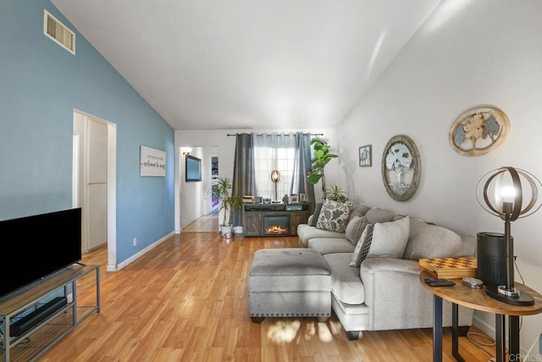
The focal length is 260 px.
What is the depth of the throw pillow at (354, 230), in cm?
319.1
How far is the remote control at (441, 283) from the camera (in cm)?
150.0
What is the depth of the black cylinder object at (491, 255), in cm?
143.9
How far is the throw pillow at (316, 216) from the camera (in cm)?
418.4
